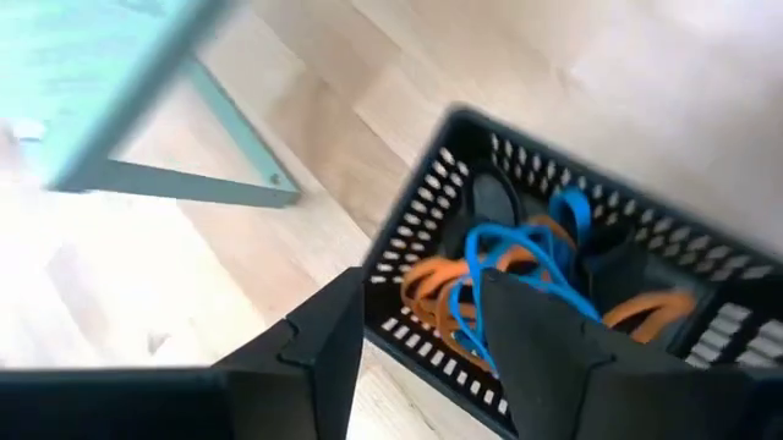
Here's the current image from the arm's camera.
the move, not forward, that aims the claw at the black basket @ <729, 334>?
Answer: right: 13.2 centimetres, down: 4.8 centimetres
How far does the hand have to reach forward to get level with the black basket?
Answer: approx. 4.2 centimetres
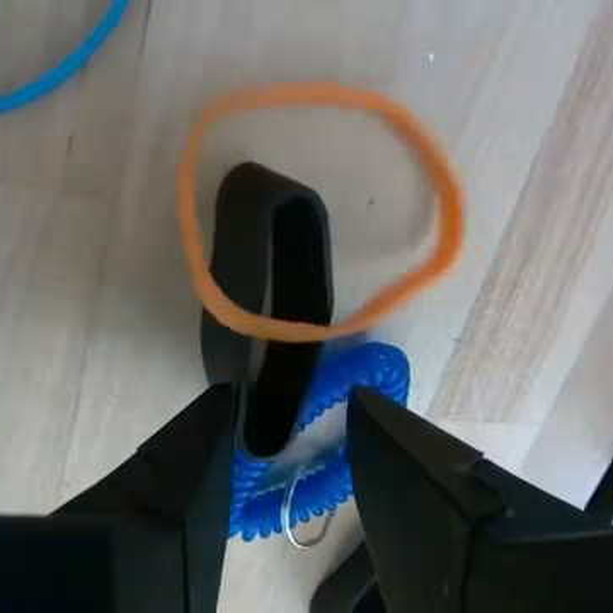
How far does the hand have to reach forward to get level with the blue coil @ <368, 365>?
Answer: approx. 2.2 centimetres
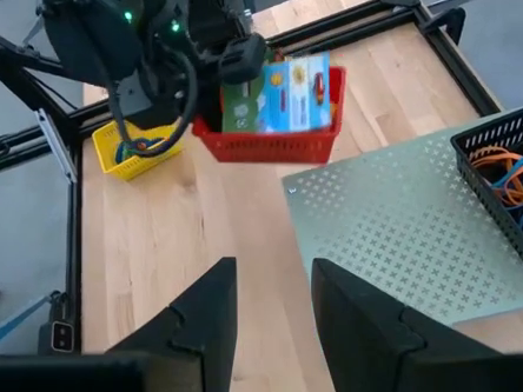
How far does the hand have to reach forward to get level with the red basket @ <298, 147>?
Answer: approx. 29.3 centimetres
